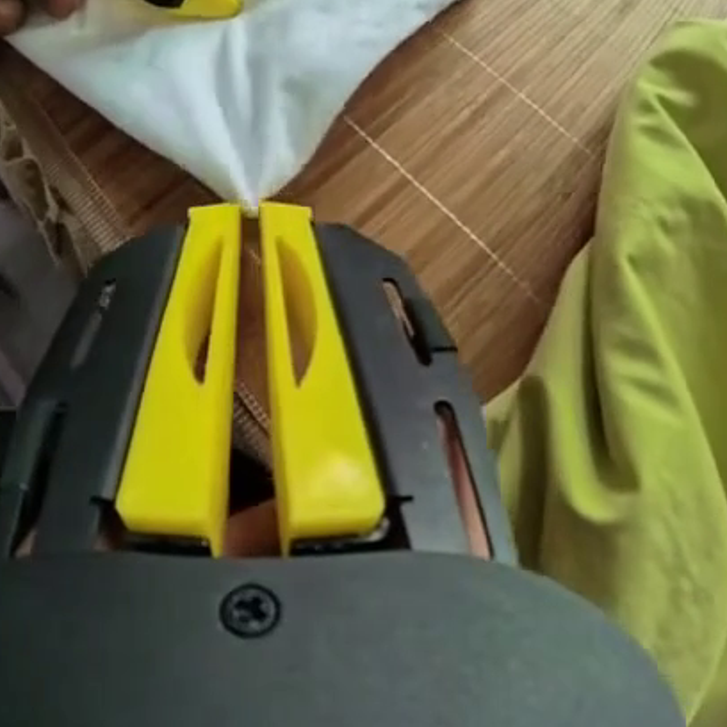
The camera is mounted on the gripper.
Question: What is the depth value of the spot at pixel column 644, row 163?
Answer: About 14.9cm

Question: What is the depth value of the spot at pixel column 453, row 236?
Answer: About 19.2cm

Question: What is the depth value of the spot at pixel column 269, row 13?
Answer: About 17.4cm

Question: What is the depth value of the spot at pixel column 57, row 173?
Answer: About 17.8cm

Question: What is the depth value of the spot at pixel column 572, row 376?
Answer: About 15.0cm

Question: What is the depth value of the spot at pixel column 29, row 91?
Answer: About 17.5cm

